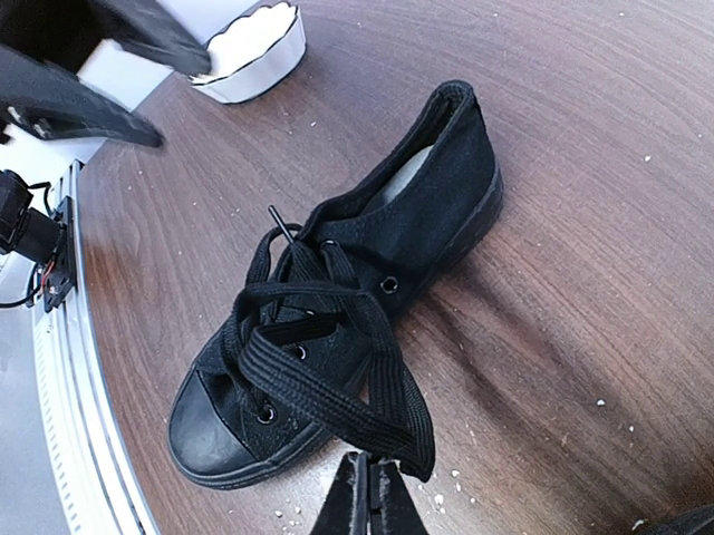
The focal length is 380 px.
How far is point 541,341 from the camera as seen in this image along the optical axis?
172mm

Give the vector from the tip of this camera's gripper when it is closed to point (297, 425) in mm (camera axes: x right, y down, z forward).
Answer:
(-32, 20, 72)

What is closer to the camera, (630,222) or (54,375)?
(630,222)

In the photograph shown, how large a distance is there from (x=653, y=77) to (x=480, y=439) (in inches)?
11.08

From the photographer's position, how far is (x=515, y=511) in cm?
14.3

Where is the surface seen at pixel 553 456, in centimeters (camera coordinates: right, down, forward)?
(9.0, 9.0, 14.7)

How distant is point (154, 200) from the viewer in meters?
0.346

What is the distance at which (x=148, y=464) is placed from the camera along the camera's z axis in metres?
0.223

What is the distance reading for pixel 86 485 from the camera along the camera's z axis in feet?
0.764

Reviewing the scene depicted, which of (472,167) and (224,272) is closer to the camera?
(472,167)

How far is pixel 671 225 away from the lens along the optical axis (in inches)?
6.48

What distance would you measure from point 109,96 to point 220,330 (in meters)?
0.523

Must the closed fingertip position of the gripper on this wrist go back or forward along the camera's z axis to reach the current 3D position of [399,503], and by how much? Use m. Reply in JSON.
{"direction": "back", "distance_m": 0.026}

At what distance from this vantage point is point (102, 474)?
23.3 cm

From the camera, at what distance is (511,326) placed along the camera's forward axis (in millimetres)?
181

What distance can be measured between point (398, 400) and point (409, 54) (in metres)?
0.299

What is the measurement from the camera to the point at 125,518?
0.209 meters

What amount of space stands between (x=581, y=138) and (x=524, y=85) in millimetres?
64

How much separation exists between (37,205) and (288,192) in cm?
57.6

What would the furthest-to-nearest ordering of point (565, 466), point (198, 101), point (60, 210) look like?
point (60, 210), point (198, 101), point (565, 466)

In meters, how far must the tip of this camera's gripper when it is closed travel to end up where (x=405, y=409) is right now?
0.019

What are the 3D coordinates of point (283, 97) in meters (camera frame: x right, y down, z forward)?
(-0.075, -0.160, 0.333)

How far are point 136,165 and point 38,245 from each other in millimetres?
169

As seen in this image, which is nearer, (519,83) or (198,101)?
(519,83)

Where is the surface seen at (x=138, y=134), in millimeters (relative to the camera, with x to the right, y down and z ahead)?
(-77, -45, 110)

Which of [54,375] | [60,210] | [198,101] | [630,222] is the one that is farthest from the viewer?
[60,210]

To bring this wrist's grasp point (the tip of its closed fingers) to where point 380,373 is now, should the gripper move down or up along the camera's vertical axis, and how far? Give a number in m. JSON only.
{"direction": "up", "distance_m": 0.023}
